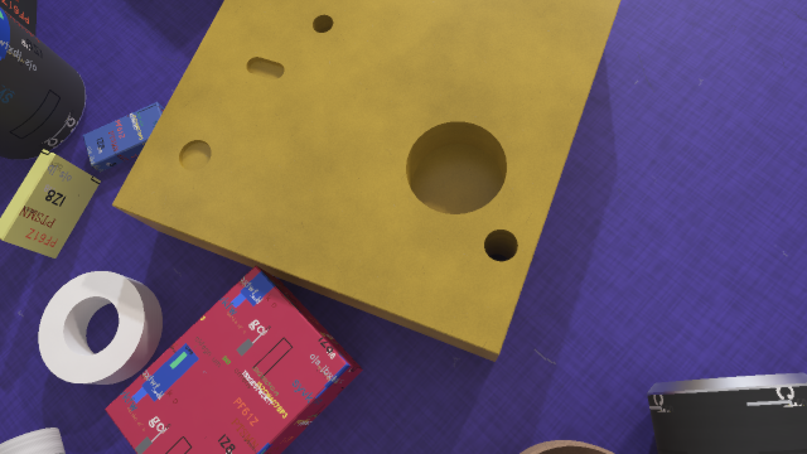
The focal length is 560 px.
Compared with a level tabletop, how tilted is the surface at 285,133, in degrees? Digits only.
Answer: 0
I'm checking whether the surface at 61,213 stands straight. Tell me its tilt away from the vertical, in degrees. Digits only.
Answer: 0
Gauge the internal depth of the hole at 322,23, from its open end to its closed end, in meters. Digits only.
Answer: 0.011
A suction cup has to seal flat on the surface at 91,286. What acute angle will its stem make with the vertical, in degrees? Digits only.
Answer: 0
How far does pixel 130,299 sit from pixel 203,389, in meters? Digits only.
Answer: 0.076
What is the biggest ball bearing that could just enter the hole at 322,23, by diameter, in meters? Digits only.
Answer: 0.012
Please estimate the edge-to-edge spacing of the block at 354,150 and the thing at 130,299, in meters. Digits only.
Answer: 0.032
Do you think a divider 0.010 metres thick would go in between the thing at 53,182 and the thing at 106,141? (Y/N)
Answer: N
